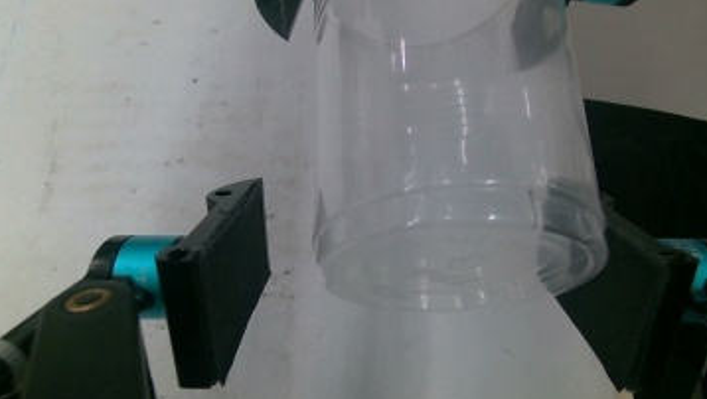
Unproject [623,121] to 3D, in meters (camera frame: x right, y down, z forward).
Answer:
(0.267, -0.077, 0.416)

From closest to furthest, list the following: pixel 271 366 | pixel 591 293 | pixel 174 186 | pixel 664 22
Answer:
pixel 591 293
pixel 271 366
pixel 174 186
pixel 664 22

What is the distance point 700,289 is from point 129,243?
4.15 inches

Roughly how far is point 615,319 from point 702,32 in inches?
54.75

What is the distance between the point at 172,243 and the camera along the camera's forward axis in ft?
0.275

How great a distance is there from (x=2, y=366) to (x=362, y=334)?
5.45 inches

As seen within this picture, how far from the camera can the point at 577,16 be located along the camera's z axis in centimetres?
109.5

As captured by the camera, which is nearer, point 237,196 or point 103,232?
point 237,196

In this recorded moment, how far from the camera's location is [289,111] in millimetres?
223

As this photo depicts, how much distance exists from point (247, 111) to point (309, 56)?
0.150 feet

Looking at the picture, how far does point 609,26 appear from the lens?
1.089 metres

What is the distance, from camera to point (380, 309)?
19.0 centimetres

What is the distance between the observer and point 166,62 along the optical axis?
9.11 inches

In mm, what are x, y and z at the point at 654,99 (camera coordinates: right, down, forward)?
(727, -241, 1010)

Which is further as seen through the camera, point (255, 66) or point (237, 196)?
point (255, 66)

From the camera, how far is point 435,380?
0.592 feet

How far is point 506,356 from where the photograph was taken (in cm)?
18.4

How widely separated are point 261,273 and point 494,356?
0.376 feet

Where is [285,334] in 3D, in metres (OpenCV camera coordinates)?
(-0.030, 0.059, 0.186)

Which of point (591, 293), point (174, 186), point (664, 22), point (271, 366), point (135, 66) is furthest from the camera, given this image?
point (664, 22)

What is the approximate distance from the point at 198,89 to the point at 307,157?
69 mm

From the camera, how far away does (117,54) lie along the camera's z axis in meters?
0.233

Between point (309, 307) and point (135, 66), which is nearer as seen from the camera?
point (309, 307)
